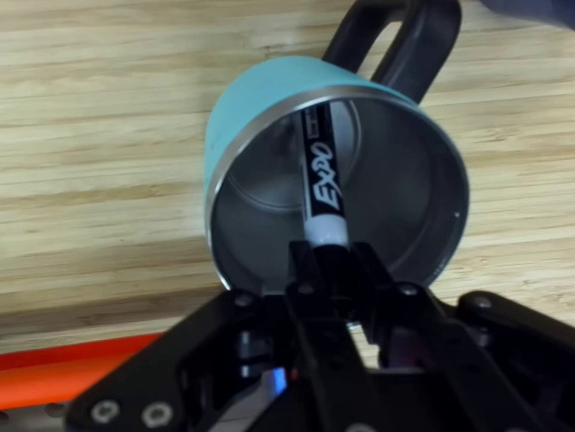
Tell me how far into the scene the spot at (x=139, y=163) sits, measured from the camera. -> 9.6 inches or so.
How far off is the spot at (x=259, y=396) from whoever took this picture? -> I'd say 12.5 inches.
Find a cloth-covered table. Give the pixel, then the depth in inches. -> I can't answer that: there isn't a cloth-covered table in the photo.
